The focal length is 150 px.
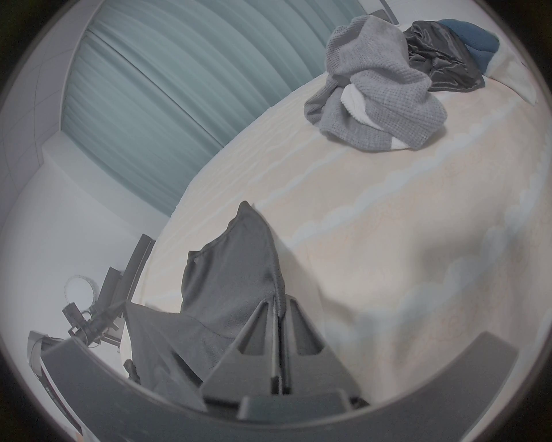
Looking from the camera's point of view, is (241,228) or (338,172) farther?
(241,228)

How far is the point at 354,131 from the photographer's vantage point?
12.7 centimetres

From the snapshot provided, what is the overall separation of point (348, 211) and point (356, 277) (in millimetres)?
50

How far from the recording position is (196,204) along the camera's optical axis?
47.7cm

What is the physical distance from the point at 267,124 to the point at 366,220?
1.769ft

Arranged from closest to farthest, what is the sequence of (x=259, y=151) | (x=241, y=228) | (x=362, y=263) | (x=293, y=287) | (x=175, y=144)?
(x=362, y=263)
(x=293, y=287)
(x=241, y=228)
(x=259, y=151)
(x=175, y=144)

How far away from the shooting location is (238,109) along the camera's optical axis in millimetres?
1025

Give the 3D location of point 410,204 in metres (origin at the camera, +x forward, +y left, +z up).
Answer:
(0.078, -0.090, 0.011)

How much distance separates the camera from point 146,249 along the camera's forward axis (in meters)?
1.653

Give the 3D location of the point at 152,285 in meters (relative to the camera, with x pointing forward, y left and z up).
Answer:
(0.379, 0.404, -0.209)

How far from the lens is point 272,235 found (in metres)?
0.144

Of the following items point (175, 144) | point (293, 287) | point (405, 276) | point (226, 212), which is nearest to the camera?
point (405, 276)

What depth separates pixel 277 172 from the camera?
213mm

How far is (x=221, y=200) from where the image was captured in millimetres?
308

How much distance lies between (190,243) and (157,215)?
2.479 metres

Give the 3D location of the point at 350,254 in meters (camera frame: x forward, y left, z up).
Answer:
(0.090, -0.049, -0.022)

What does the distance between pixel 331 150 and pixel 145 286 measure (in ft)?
2.475

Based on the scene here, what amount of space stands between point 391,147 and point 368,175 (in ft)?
0.117

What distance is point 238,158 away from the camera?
432 millimetres

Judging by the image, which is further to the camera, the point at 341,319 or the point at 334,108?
the point at 334,108

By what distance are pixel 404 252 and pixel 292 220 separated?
9.4 centimetres

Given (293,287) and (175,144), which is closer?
(293,287)

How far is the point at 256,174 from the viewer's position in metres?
0.260
